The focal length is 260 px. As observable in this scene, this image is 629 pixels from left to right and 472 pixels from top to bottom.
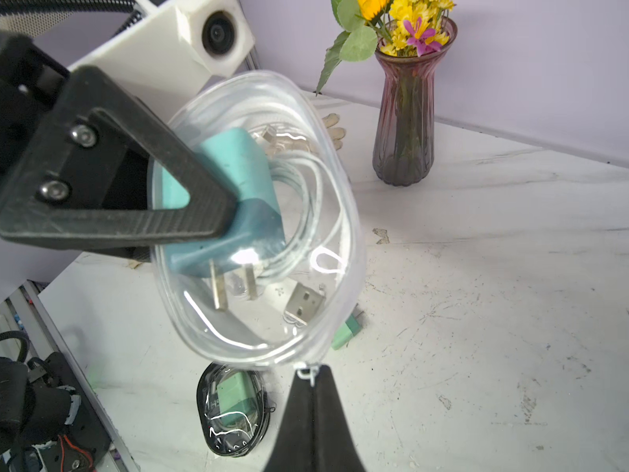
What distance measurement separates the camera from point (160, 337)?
1.390 feet

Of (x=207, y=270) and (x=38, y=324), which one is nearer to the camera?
(x=207, y=270)

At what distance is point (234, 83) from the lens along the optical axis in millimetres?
109

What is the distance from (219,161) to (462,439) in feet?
1.20

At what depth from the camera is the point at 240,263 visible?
0.328ft

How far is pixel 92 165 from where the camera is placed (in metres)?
0.10

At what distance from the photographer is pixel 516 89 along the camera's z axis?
44.7cm

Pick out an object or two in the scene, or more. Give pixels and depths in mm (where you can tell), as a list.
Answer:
- light blue charger (251,175): 97 mm
- coiled white cable (306,195)
- clear oval case (265,328)

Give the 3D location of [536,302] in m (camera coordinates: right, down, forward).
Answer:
(0.286, 0.080, 0.348)

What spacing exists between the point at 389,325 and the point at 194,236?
1.097 ft

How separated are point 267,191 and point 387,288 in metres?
0.33

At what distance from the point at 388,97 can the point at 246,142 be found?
334 millimetres

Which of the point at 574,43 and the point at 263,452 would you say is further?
the point at 574,43

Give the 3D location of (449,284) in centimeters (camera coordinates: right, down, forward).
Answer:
(19.1, 6.3, 37.9)

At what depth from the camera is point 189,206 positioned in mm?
88

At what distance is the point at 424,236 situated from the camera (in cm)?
42.1

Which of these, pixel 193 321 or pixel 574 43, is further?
pixel 574 43

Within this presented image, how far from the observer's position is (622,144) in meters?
0.42
